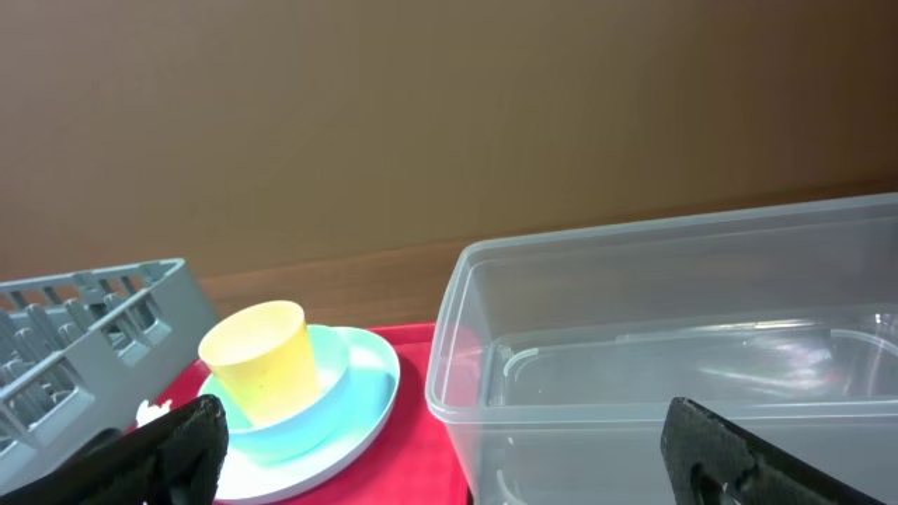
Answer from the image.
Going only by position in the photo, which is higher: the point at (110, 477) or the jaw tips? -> The jaw tips
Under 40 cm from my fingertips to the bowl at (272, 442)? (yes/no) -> Yes
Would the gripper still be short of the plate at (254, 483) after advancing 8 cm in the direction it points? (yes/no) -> Yes
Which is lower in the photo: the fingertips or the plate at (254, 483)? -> The plate at (254, 483)
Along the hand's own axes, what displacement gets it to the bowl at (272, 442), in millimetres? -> left: 115, down: 170, forward: 148
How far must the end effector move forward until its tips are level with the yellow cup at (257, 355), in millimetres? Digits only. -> 169
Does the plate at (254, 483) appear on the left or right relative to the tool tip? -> left
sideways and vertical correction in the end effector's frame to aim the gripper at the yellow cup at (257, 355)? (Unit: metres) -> left: 0.124, down: 0.115
